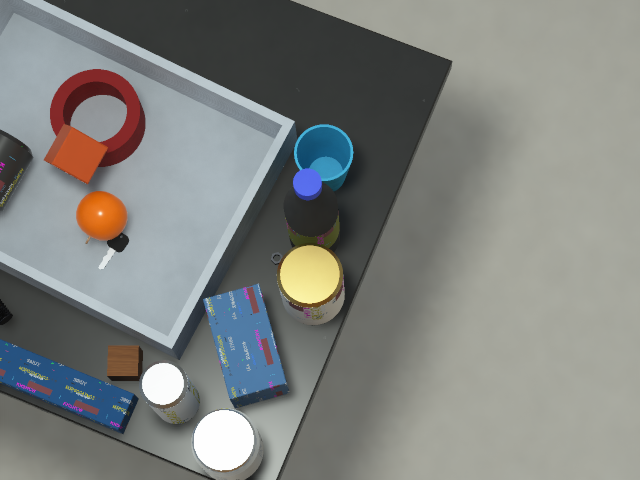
What distance is there between the bottle at (312, 211) and the jar at (227, 445), in feet? Round it. 1 foot
Compare the bottle at (312, 211) with the spot at (395, 432): which one is closer to the camera? the bottle at (312, 211)
What's the z-distance of the box at (246, 346) from the camera, in feet? Round it. 6 feet
Estimate depth: the spot at (548, 198). I need it in feet. Round it. 8 feet
